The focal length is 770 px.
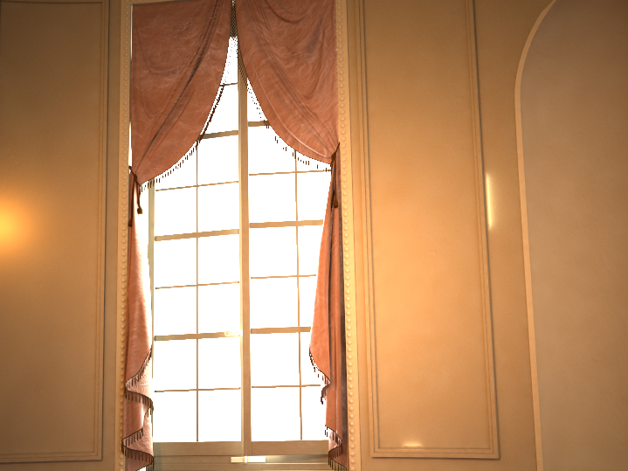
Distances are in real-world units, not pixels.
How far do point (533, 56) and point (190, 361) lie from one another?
8.36ft

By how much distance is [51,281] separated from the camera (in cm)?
455

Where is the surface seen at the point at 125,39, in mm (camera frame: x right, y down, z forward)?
(-1153, -1191, 4878)

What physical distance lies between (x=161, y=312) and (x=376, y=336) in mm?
1454

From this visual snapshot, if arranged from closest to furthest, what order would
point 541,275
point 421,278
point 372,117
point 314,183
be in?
point 541,275 → point 421,278 → point 372,117 → point 314,183

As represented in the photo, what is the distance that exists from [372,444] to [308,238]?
1.27m

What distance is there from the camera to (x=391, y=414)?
12.8 ft

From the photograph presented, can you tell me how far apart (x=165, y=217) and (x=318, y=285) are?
1.25m

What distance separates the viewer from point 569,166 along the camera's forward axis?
379 cm

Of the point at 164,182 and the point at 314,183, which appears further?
the point at 164,182

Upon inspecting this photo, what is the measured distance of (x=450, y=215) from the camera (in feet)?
12.8

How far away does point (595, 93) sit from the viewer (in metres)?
3.85

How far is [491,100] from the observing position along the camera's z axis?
12.7 feet

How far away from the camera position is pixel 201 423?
14.8ft

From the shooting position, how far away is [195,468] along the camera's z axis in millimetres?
4436

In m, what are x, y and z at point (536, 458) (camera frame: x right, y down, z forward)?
(1.00, 1.00, 3.39)

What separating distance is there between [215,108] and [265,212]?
697 millimetres

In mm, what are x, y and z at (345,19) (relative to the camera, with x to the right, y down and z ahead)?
(179, -1212, 4484)

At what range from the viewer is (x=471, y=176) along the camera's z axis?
3868 millimetres

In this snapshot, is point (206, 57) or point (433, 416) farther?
point (206, 57)

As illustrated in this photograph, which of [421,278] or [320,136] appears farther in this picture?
[320,136]

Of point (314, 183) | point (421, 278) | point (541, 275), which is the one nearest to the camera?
point (541, 275)

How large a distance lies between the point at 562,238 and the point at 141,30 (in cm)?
283
